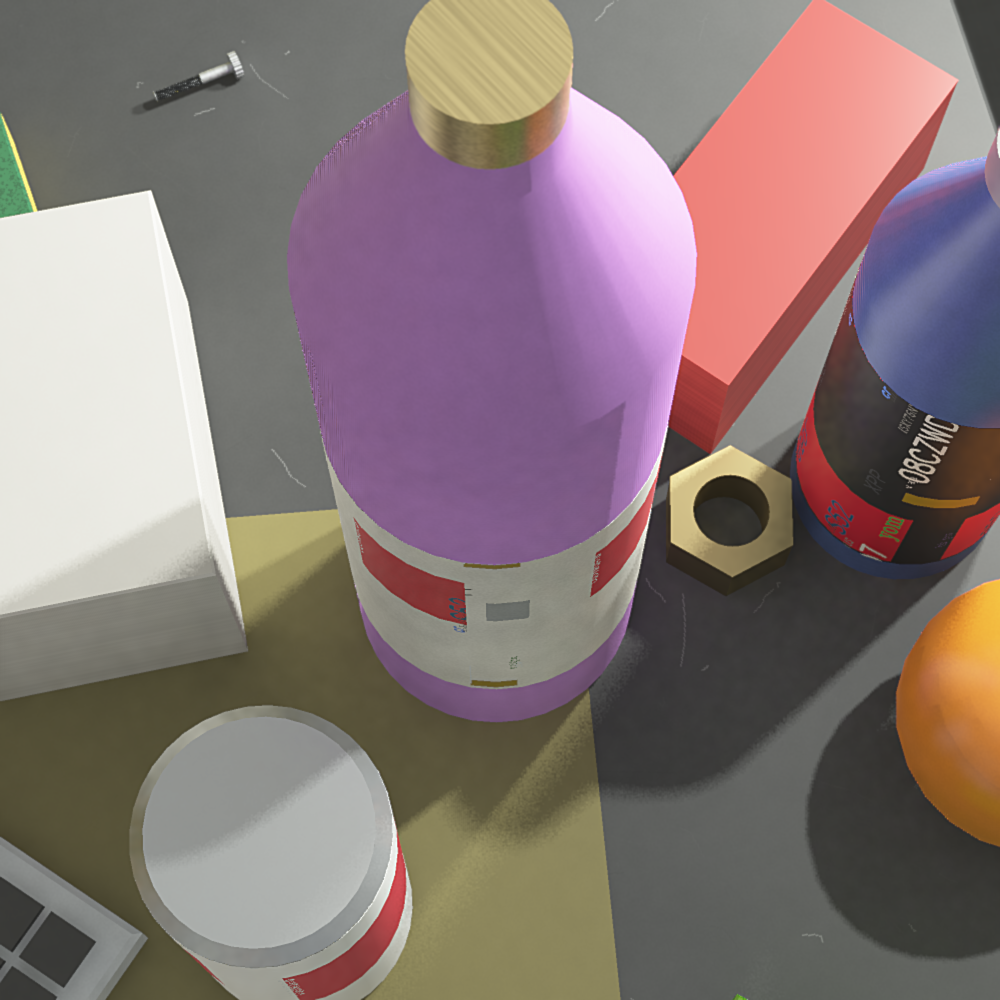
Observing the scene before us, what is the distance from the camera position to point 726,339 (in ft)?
2.032

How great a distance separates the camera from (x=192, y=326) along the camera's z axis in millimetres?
684

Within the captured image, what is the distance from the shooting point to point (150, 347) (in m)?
0.595

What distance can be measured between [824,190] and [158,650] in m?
0.254

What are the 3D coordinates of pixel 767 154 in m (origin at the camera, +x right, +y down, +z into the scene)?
(0.085, -0.110, 0.642)

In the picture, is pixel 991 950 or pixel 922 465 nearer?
pixel 922 465

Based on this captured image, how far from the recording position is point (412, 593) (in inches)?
20.81

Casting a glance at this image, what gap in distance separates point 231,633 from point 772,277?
201 mm

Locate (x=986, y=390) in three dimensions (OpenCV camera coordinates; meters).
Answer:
(0.124, -0.028, 0.512)

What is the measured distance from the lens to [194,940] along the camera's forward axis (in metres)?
0.492

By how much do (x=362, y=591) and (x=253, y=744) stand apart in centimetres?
8.4

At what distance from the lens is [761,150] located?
2.109ft

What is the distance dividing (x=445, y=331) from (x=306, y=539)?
0.874 ft

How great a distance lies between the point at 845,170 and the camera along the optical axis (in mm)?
640

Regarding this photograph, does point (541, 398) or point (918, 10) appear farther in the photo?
point (918, 10)

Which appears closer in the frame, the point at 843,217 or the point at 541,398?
the point at 541,398

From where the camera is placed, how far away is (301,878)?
0.496 m
